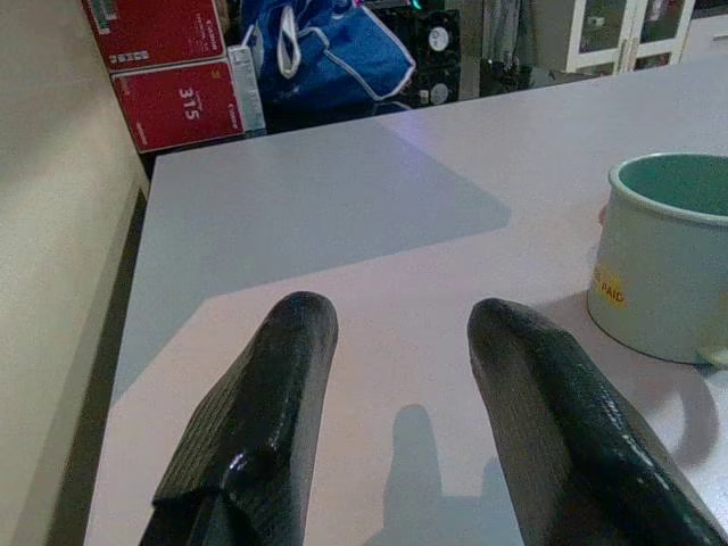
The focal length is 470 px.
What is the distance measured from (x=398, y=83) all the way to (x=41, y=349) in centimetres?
69.9

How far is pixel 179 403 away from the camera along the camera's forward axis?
23.9 cm

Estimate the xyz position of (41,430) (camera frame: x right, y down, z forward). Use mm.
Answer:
(-171, 83, 241)

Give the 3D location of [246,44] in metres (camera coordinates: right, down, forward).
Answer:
(-0.177, -0.333, 0.673)

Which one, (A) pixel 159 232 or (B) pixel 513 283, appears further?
(A) pixel 159 232

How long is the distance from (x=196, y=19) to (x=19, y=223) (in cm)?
45.1

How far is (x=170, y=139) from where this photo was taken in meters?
0.659

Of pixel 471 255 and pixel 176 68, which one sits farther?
pixel 176 68

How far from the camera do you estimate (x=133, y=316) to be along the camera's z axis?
1.006 ft

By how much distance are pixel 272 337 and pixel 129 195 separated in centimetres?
55.1

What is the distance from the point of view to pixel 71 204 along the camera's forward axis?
361 millimetres

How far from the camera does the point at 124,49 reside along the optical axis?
0.594 meters

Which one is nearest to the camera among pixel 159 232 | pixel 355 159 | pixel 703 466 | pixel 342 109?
pixel 703 466

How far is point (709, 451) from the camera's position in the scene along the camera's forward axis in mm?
191

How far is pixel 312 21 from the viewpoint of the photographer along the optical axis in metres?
0.727

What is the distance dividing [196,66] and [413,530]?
64.5cm

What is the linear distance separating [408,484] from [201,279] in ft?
0.723

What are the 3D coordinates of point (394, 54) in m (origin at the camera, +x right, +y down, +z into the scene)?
(0.045, -0.372, 0.786)

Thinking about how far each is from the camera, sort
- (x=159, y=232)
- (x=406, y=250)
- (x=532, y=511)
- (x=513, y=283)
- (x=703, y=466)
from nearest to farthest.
1. (x=532, y=511)
2. (x=703, y=466)
3. (x=513, y=283)
4. (x=406, y=250)
5. (x=159, y=232)

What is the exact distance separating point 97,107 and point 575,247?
51.4 cm

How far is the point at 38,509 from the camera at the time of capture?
0.221 metres

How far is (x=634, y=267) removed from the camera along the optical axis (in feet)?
0.715
